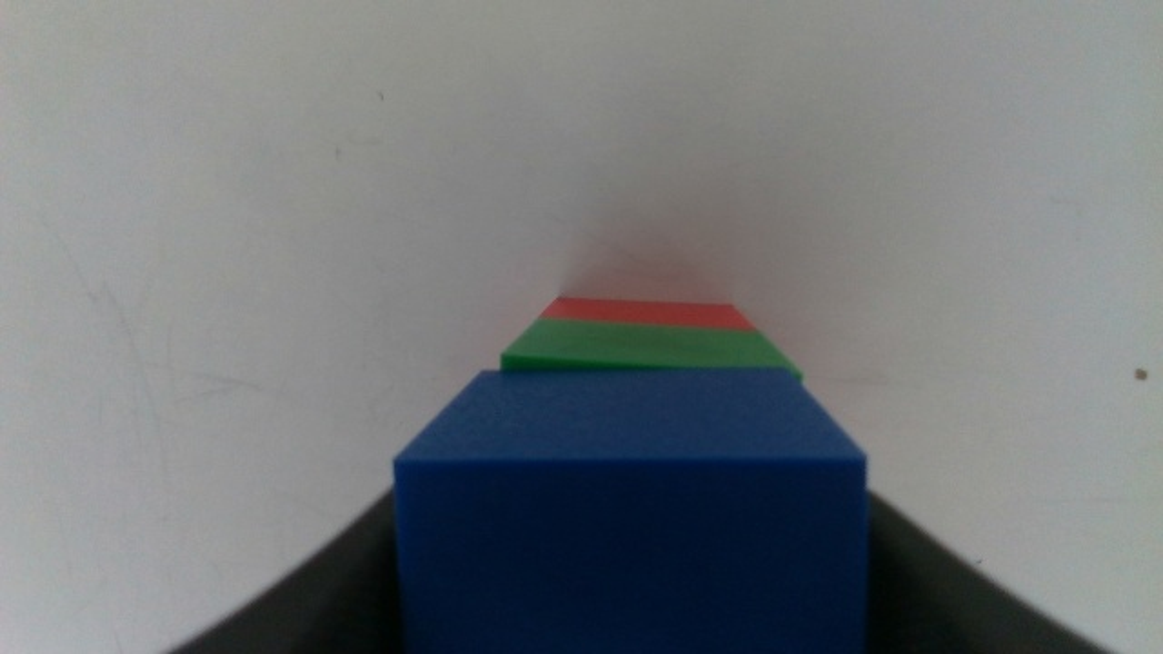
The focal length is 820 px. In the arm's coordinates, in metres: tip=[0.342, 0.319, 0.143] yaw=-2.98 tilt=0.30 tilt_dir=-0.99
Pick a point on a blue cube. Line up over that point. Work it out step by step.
Blue cube: pixel (626, 527)
Where the gripper would land: (627, 544)
Error right in the image: about 0.000 m
Error up in the image: about 0.008 m
Image right, in the arm's axes = (cos(yaw), sin(yaw)) = (cos(-2.98), sin(-2.98)) = (-0.987, -0.161)
Image up, in the arm's axes = (-sin(yaw), cos(yaw)) = (0.161, -0.987)
Move = error right * image right + error up * image up = 0.000 * (-0.987, -0.161) + 0.008 * (0.161, -0.987) = (0.001, -0.008) m
New position = tip + move = (0.342, 0.319) + (0.001, -0.008) = (0.343, 0.311) m
Distance to move = sqrt(0.001^2 + (-0.008)^2) = 0.008 m
Lined up to begin with (within 0.02 m)? 0.008 < 0.02, so yes
